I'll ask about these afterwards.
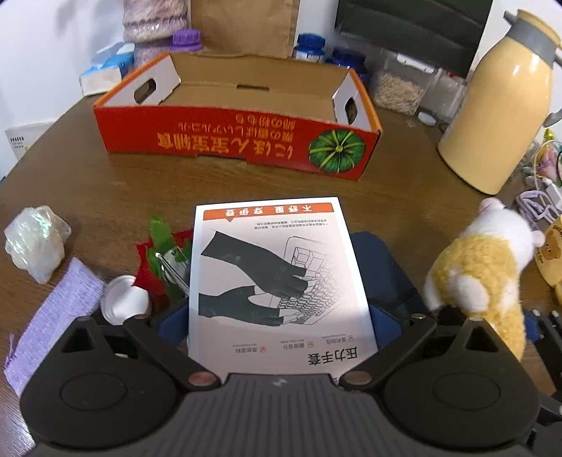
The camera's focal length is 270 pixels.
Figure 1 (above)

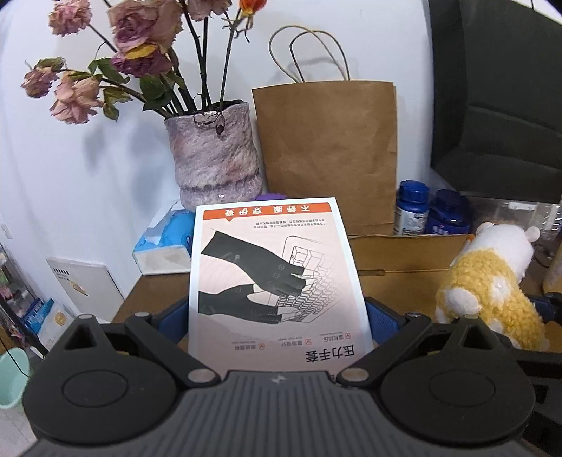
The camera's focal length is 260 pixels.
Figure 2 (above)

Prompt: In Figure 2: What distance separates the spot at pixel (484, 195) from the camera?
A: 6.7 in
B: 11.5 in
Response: B

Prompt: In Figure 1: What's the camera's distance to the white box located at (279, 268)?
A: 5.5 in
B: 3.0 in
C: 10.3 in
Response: A

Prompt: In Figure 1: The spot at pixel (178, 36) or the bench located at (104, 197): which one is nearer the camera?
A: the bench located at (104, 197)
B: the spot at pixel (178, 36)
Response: A

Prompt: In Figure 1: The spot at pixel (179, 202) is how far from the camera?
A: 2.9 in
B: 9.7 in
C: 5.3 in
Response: B

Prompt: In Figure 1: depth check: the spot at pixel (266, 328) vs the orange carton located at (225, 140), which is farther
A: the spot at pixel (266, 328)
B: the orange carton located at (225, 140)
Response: B

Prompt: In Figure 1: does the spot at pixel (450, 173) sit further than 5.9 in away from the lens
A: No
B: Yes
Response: B

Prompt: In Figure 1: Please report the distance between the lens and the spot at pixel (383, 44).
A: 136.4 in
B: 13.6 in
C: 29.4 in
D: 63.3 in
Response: B

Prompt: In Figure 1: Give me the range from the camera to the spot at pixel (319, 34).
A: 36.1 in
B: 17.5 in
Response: B

